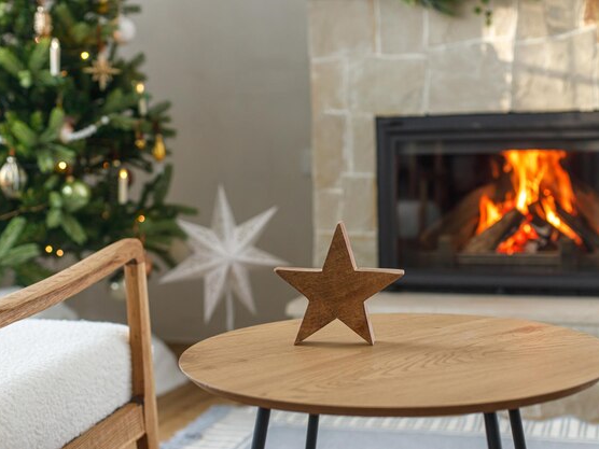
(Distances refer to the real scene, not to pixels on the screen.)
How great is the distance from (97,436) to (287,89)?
7.13ft

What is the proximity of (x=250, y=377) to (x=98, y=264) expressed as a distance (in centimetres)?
49

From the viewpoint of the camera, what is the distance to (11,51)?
2.83 metres

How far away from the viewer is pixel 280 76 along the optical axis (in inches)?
146

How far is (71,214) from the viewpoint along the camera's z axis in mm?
2897

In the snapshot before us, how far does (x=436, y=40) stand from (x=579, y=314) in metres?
0.95

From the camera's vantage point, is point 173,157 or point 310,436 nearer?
point 310,436

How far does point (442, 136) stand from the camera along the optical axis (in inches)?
120

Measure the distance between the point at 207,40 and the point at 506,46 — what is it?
4.32 ft

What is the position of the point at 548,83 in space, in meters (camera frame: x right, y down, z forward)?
(0.76, -0.43, 2.91)

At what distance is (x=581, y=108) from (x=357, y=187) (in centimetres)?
74

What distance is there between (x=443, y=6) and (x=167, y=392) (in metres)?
1.57

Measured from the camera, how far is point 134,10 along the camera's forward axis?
321 cm

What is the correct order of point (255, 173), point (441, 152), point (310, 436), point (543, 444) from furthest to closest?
point (255, 173) > point (441, 152) > point (543, 444) > point (310, 436)

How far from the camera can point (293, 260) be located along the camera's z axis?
374cm

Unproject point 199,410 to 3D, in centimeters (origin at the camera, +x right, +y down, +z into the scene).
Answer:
(-32, 59, 304)

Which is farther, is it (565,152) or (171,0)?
(171,0)

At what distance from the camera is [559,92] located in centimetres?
290

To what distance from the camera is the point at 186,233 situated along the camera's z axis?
3.20 meters

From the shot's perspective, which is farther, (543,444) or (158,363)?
(158,363)

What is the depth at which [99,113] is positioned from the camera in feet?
9.76

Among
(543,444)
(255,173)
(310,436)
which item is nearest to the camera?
(310,436)

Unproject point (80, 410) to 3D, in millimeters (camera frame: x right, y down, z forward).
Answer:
(-394, 335, 1727)
